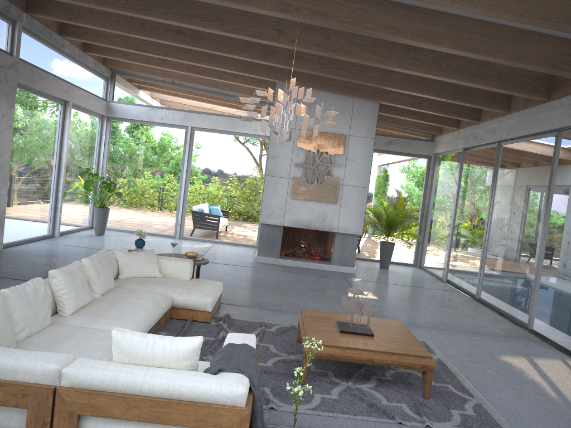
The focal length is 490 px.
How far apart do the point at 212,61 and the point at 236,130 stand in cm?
286

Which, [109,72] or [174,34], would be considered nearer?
[174,34]

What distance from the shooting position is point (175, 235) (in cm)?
1182

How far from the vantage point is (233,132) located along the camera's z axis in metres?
11.7

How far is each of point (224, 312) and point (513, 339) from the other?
360 centimetres

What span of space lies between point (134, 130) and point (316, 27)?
21.4 feet

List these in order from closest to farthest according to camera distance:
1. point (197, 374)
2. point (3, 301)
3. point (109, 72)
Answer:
point (197, 374) < point (3, 301) < point (109, 72)

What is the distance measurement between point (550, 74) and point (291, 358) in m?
5.21

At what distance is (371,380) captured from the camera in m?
4.18

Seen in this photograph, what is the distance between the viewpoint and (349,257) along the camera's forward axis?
390 inches

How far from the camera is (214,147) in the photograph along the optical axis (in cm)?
1175

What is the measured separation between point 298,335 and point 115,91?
8883mm

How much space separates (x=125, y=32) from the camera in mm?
7731

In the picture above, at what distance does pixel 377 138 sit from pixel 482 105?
13.1 ft

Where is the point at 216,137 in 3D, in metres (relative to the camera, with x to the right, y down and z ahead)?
(-1.64, -1.81, 11.74)

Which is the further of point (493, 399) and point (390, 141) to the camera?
point (390, 141)

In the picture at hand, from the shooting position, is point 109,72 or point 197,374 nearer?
point 197,374

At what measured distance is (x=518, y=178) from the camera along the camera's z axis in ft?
25.1

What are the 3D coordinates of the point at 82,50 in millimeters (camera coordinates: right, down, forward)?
(-4077, -3271, 9918)

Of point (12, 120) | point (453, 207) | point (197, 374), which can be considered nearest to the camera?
point (197, 374)

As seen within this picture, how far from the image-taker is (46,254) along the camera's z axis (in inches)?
312

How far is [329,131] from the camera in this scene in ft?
31.6

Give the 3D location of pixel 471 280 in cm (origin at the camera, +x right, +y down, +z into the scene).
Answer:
(337, 120, 897)
